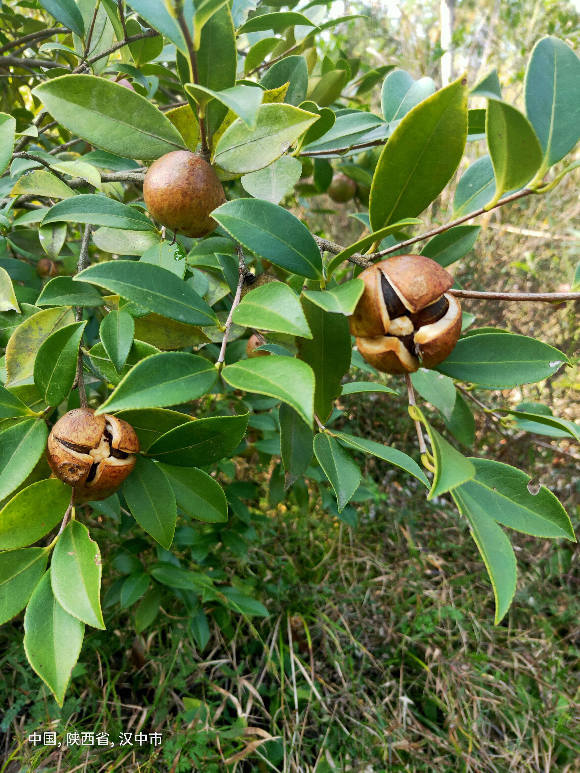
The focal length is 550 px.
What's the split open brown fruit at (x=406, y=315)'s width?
About 4.0 centimetres.
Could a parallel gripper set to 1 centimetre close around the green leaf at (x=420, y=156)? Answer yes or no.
No
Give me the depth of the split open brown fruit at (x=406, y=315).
The camera is 18.3 centimetres from the split open brown fruit at (x=406, y=315).
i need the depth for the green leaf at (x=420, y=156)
About 18.7 centimetres from the camera.
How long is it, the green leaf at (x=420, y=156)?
6.0 centimetres end to end.
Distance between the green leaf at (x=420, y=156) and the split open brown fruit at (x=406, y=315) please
My estimate is 5.5 centimetres.
